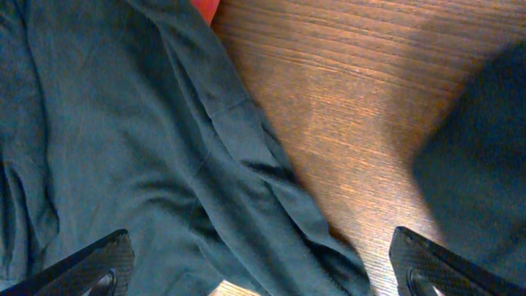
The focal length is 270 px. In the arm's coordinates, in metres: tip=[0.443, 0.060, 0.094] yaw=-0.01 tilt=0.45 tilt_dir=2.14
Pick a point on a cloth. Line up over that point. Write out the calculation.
Cloth: at (143, 152)
Where the gripper would land: (293, 191)
Gap right in the image ≈ -0.108 m
Gap up in the image ≈ 0.022 m
Image right, in the arm's axes = (cos(yaw), sin(yaw)) = (cos(-0.01), sin(-0.01)) = (1.000, -0.010)
Image up, in the arm's axes = (-sin(yaw), cos(yaw)) = (0.010, 1.000)
Move = gap right × image right + gap up × image up = -0.108 × (1.000, -0.010) + 0.022 × (0.010, 1.000) = (-0.108, 0.023) m
Target = tip + move = (0.443, 0.060) + (-0.108, 0.023) = (0.335, 0.083) m
Length of the move = √((-0.108)² + 0.023²) = 0.110 m
Lined up before moving (within 0.02 m)? 0.110 ≥ 0.02, so no
